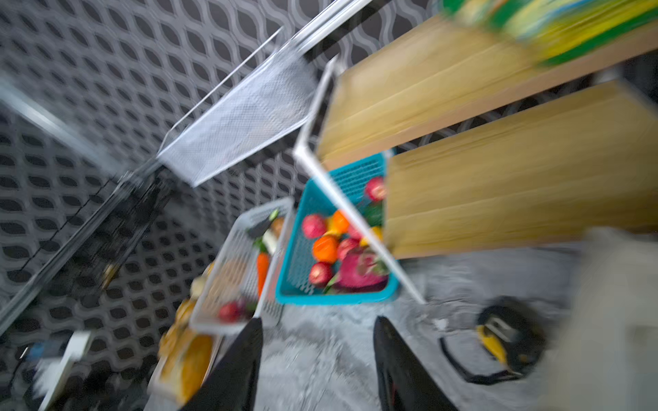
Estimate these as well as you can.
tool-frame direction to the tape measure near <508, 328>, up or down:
down
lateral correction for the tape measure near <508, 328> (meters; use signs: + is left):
-0.25
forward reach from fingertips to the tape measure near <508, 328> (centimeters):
13
